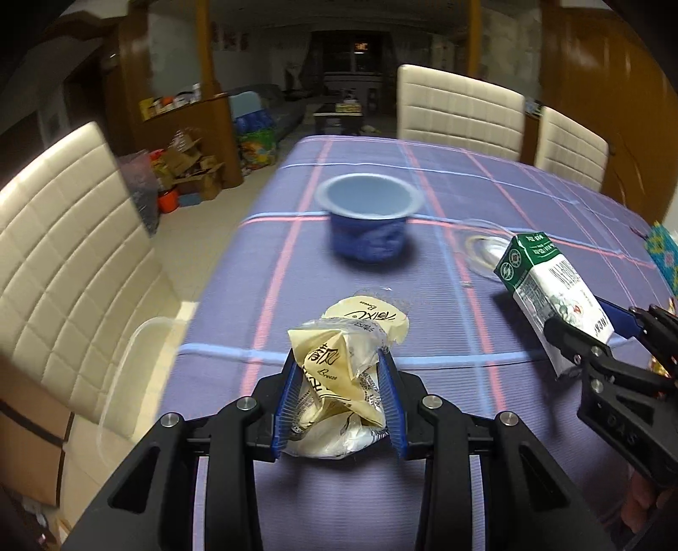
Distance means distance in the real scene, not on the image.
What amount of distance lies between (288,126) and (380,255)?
3.81 meters

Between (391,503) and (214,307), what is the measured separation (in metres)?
0.18

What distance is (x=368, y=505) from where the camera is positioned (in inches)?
3.89

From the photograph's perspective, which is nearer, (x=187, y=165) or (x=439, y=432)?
(x=439, y=432)

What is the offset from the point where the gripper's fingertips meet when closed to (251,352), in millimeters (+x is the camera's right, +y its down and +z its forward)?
(-58, 8, 33)

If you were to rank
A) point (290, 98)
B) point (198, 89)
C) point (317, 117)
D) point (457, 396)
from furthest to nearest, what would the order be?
1. point (290, 98)
2. point (317, 117)
3. point (198, 89)
4. point (457, 396)

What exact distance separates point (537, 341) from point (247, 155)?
263.1 cm

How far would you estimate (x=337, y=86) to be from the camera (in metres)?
4.38

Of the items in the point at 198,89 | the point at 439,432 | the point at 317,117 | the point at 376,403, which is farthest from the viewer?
the point at 317,117

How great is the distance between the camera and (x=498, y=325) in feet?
0.57

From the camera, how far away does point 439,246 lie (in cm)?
24.0

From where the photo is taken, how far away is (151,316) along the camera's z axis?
46.4 centimetres

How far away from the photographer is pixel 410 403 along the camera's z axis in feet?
0.25

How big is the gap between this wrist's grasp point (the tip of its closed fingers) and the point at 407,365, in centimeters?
5.3

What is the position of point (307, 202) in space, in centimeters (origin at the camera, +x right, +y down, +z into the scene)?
(-3.8, -10.2, 29.8)

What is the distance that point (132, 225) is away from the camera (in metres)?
0.38

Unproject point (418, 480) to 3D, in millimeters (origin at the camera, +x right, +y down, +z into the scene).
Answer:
(42, 103, 107)

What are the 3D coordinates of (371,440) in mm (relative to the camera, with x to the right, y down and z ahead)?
(13, 62, 93)

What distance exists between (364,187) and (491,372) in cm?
19.5

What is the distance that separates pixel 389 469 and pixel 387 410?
59 mm

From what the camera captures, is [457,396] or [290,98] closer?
[457,396]

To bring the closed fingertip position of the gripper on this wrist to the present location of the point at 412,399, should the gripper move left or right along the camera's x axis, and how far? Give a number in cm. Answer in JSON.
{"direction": "right", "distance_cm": 2.5}

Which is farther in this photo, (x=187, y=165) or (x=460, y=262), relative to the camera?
(x=187, y=165)

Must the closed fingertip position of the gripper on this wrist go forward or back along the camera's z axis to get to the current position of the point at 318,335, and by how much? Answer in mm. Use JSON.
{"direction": "back", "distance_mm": 27}

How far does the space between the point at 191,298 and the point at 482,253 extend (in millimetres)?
1337

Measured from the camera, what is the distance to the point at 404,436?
64 millimetres

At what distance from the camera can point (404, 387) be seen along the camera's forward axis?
8.5cm
